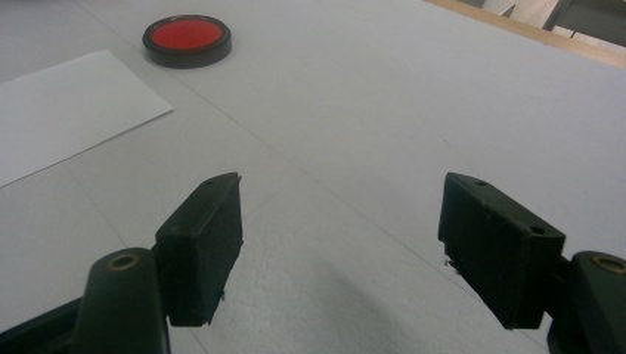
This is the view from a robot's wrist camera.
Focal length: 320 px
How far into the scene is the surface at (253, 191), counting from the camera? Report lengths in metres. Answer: 0.172m
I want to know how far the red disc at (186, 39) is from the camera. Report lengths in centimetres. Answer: 25.5cm
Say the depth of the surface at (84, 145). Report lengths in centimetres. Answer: 18.7cm
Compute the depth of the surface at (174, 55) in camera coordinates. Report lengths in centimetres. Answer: 24.0cm
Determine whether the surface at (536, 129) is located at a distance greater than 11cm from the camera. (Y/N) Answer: Y
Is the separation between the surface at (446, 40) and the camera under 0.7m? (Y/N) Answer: Y
